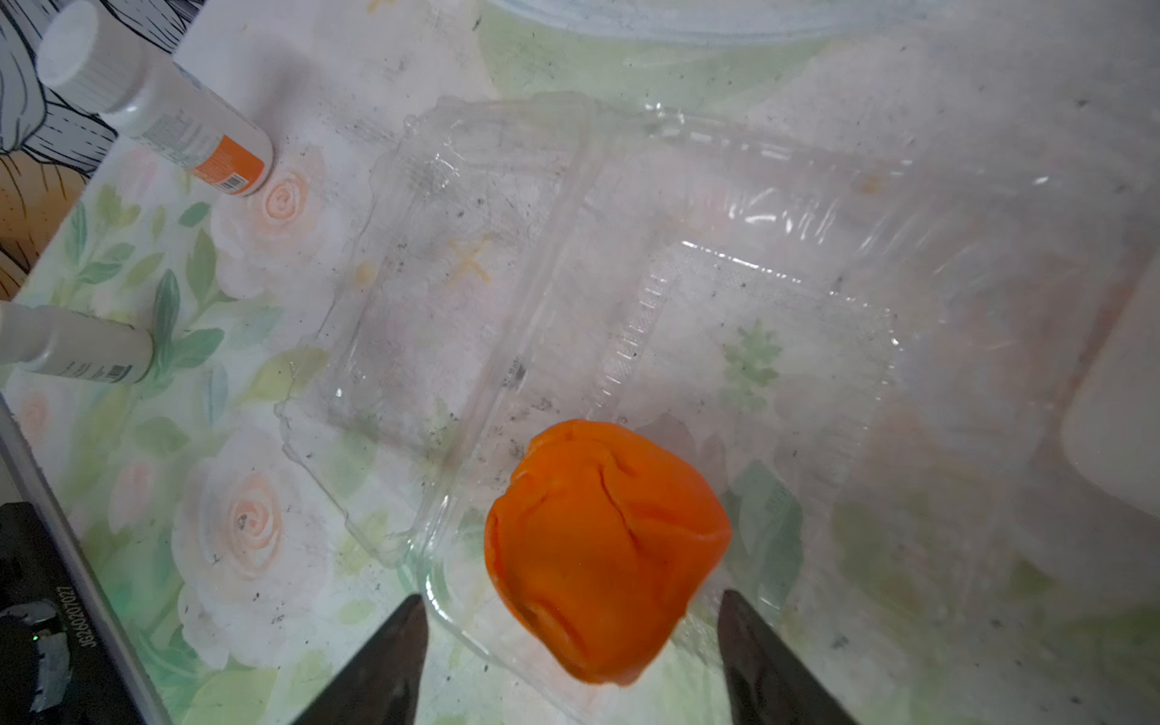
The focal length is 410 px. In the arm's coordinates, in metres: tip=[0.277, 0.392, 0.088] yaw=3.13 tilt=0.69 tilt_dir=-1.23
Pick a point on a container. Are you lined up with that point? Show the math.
Container: at (831, 318)
Spot straight below the gripper: (583, 594)
Error right in the image ~ 0.082 m
Error up in the image ~ 0.082 m
Image right, in the arm's axes = (cos(yaw), sin(yaw)) = (cos(3.13), sin(3.13)) = (-1.000, 0.012)
Image up, in the arm's axes = (-sin(yaw), cos(yaw)) = (-0.012, -1.000)
Move = error right * image right + error up * image up = 0.082 * (-1.000, 0.012) + 0.082 * (-0.012, -1.000) = (-0.083, -0.081) m
New position = tip + move = (0.277, 0.392) + (-0.083, -0.081) = (0.194, 0.311) m
Length of the move = sqrt((-0.083)**2 + (-0.081)**2) = 0.116 m
Lined up (within 0.02 m)? 0.116 >= 0.02, so no
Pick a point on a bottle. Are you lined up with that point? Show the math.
Bottle: at (106, 71)
Spot straight below the gripper: (583, 594)
Error right in the image ~ -0.211 m
Error up in the image ~ 0.187 m
Image right, in the arm's axes = (cos(yaw), sin(yaw)) = (cos(3.13), sin(3.13)) = (-1.000, 0.012)
Image up, in the arm's axes = (-sin(yaw), cos(yaw)) = (-0.012, -1.000)
Move = error right * image right + error up * image up = -0.211 * (-1.000, 0.012) + 0.187 * (-0.012, -1.000) = (0.209, -0.190) m
New position = tip + move = (0.277, 0.392) + (0.209, -0.190) = (0.486, 0.202) m
Length of the move = sqrt(0.209**2 + (-0.190)**2) = 0.282 m
Lined up (within 0.02 m)? 0.282 >= 0.02, so no
